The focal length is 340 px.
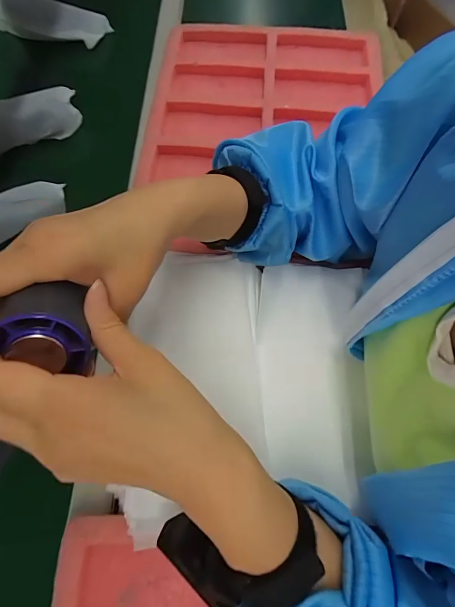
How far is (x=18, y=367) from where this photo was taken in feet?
0.52

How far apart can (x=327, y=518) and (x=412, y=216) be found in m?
0.22

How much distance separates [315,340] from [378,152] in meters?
0.18

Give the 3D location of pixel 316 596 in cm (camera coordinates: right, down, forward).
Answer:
(4.9, 16.5, 21.3)

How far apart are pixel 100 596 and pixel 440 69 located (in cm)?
47.3

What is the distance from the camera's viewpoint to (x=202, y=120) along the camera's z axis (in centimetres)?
48.9

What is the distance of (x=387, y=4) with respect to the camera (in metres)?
1.05

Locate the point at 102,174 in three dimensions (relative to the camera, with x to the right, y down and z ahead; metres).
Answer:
(-0.235, -0.245, 0.618)

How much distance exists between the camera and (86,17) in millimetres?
536

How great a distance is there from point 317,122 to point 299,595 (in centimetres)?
51.5

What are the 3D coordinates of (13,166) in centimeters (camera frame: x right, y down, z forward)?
(-36.3, -23.2, 54.7)

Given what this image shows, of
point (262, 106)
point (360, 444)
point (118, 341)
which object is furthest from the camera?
point (262, 106)

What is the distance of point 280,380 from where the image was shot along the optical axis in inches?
13.69

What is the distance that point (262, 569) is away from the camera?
0.21 m

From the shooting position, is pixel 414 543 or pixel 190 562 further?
pixel 190 562

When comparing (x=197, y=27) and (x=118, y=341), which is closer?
(x=118, y=341)

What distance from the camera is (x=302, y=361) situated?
35.0cm

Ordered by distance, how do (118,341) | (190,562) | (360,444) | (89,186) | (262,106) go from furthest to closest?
(89,186), (262,106), (360,444), (190,562), (118,341)

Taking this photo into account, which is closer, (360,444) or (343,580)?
(343,580)

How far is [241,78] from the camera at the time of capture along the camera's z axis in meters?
0.51

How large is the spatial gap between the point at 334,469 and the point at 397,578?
91mm

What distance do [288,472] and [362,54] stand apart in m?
0.60

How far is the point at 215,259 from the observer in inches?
14.68
